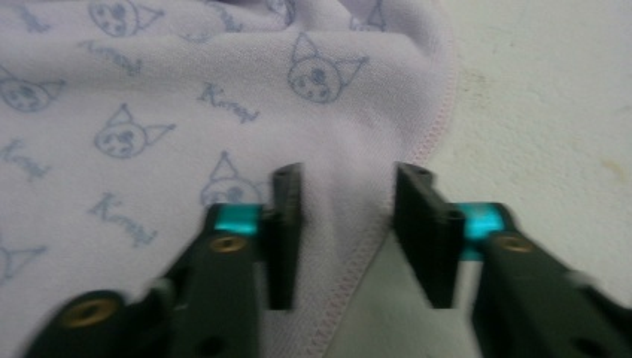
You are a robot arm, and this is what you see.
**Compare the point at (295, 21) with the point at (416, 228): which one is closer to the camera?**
the point at (416, 228)

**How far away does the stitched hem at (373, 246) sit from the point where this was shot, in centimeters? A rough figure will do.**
about 9cm

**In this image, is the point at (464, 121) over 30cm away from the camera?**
nope

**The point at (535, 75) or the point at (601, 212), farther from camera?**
the point at (535, 75)

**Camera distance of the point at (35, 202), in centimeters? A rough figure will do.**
about 11cm

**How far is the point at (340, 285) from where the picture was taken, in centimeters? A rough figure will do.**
about 9cm

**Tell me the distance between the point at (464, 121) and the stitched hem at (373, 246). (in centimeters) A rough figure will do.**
about 7cm

